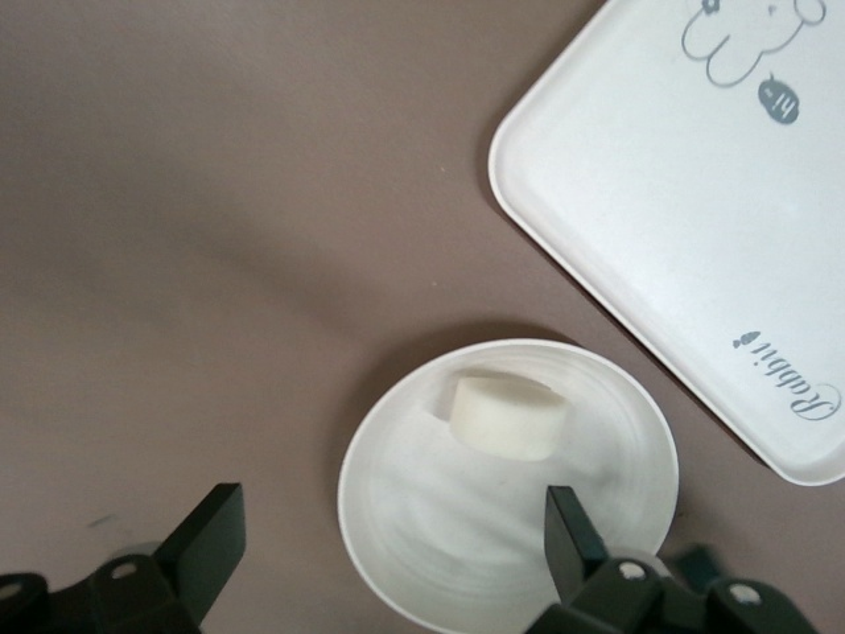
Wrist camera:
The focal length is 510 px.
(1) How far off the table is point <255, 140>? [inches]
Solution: 0 in
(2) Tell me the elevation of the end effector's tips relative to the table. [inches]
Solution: 5 in
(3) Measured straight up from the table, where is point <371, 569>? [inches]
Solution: 1 in
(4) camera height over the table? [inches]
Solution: 11 in
